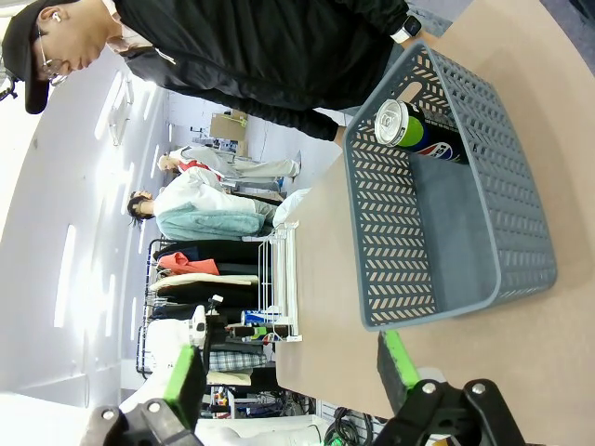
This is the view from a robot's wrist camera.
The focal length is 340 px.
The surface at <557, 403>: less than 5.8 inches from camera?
Nope
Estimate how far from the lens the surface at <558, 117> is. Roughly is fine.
The camera is 30 centimetres from the surface at <558, 117>.
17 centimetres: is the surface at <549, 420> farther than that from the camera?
Yep
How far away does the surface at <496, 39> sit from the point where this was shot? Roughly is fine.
I'd estimate 41 centimetres.
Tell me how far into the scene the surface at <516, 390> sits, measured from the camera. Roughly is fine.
Looks like 34 centimetres.
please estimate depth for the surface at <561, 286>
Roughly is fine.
Approximately 30 centimetres.
